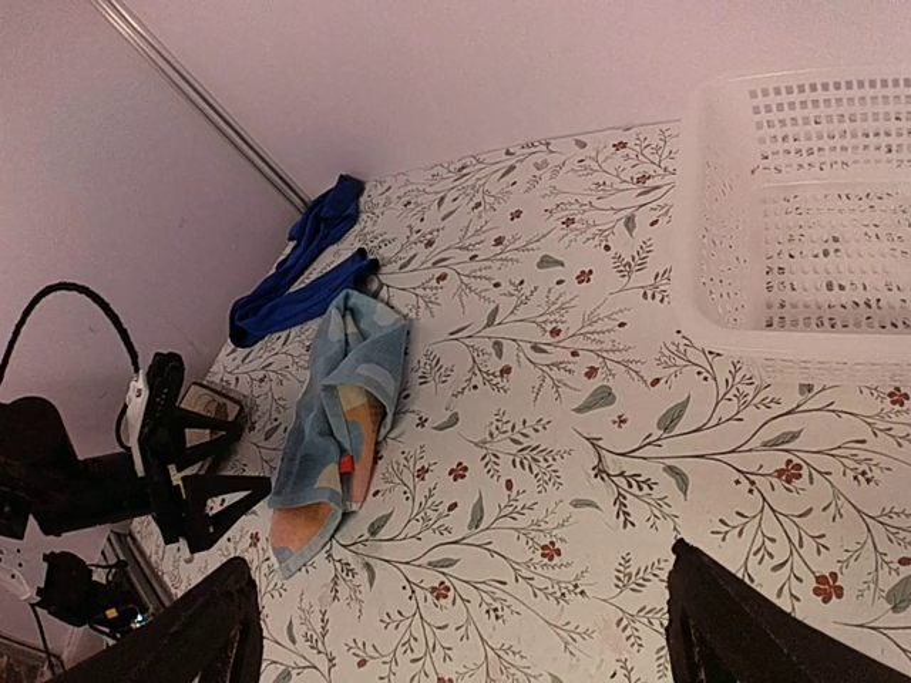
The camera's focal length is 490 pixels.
How much must you move, and which ways, to put your fingers on the white plastic basket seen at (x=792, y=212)? No need to be exact. Right 28 cm, up 4 cm and forward 28 cm
